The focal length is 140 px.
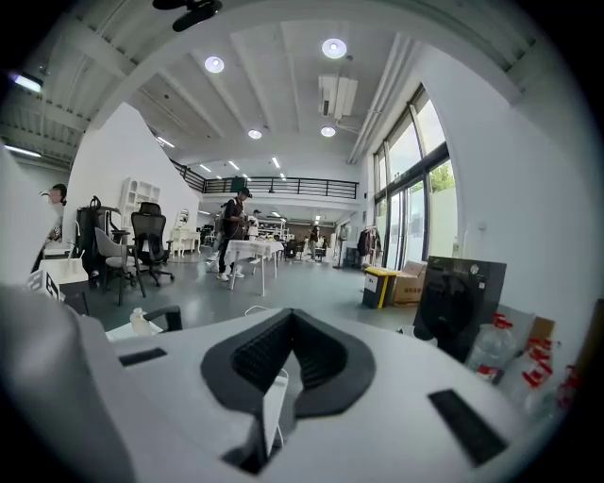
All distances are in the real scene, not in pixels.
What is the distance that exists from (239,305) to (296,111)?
6047 mm

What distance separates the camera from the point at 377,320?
55.00 inches

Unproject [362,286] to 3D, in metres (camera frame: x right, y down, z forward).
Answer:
(1.420, 0.927, 2.684)

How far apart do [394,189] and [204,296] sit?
457.7 centimetres

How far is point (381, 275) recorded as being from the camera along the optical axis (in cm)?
167.7

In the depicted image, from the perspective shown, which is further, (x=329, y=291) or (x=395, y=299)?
(x=329, y=291)

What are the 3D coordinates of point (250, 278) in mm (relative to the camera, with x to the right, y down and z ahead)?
(-815, 716, 2610)

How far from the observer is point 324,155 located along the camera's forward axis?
5.52m

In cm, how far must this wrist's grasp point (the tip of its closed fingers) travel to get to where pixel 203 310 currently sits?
165.9

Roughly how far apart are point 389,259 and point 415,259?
39.64 inches

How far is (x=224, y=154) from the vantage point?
5.85 m

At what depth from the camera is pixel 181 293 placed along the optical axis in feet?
4.98

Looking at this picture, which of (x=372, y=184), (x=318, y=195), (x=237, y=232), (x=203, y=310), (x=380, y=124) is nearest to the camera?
(x=203, y=310)

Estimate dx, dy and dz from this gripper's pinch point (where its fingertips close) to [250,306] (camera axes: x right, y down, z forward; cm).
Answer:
(-50.1, 71.8, 146.5)

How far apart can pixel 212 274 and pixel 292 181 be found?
194.58 inches

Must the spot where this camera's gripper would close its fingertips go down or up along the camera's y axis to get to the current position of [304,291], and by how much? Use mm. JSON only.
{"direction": "down", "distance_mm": 766}

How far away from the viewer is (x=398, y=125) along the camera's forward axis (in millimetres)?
2754

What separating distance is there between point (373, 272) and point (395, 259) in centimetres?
186.0

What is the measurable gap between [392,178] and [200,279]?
17.157 feet

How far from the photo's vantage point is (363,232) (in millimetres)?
4058

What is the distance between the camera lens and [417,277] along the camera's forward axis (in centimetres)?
169.1

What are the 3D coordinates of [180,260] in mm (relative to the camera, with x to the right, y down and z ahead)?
(-2889, 506, 3096)

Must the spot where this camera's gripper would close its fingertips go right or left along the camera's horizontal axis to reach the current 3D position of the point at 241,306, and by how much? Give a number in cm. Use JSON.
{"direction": "left", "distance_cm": 60.6}

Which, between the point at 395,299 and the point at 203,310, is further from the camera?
the point at 395,299

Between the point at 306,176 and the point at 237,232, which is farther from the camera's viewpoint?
the point at 306,176

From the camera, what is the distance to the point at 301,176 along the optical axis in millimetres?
5893

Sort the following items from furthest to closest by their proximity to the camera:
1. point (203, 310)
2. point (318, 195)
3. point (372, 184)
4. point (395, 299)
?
point (318, 195), point (372, 184), point (395, 299), point (203, 310)
